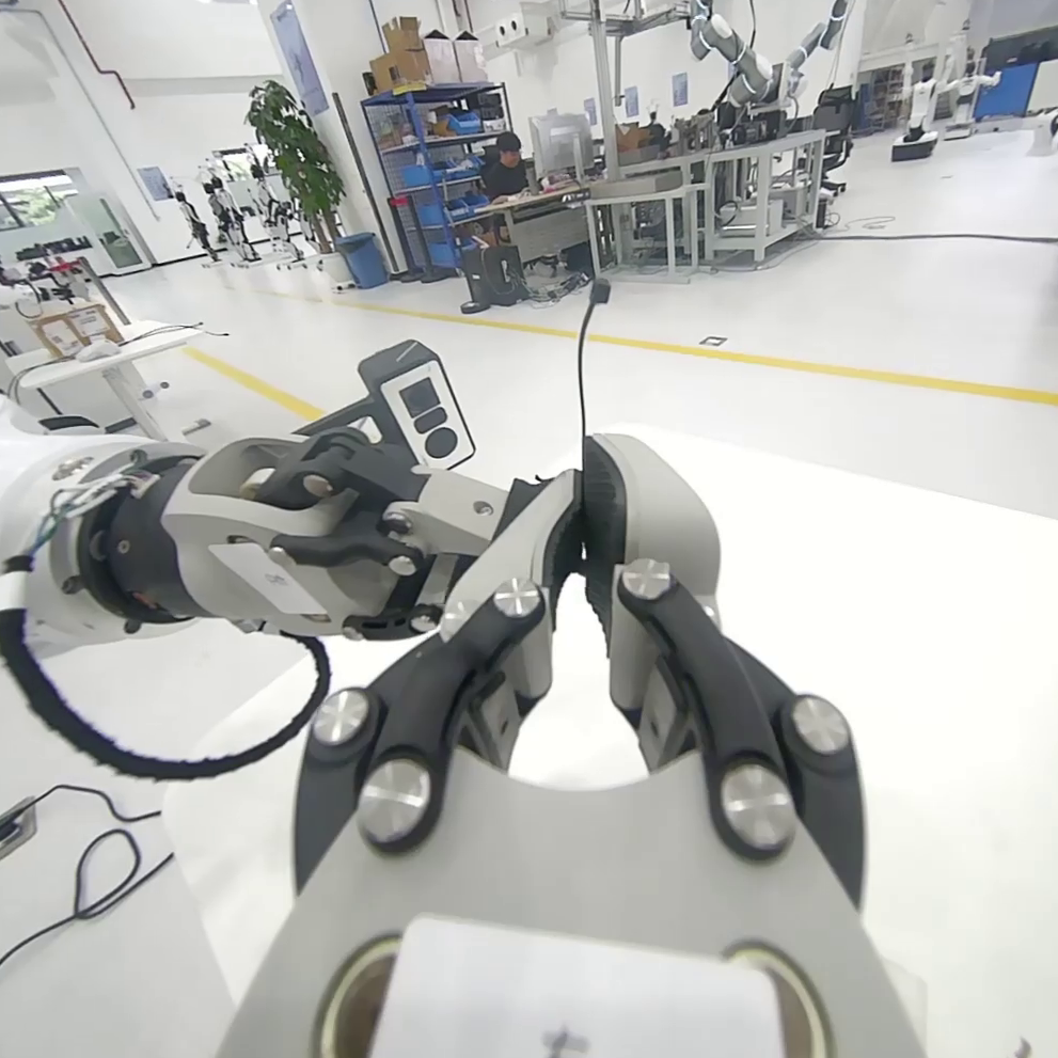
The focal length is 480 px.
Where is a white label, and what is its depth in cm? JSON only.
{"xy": [470, 993], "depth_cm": 4.3}
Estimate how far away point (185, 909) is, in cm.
91.7
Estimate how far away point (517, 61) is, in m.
4.869
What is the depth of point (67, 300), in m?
1.994
